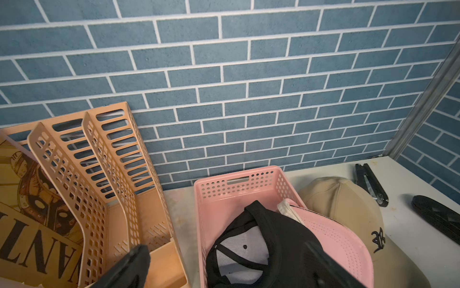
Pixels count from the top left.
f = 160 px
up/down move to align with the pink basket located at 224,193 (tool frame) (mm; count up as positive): -230
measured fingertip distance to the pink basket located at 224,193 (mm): 395
